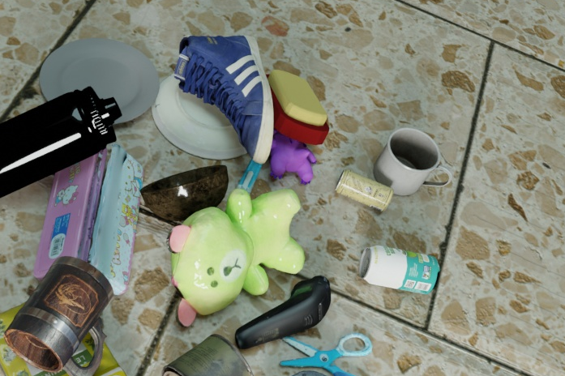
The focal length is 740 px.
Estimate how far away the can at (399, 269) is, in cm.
103.8
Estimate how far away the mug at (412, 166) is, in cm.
113.5
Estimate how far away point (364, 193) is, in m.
1.09
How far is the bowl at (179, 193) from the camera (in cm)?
100.7
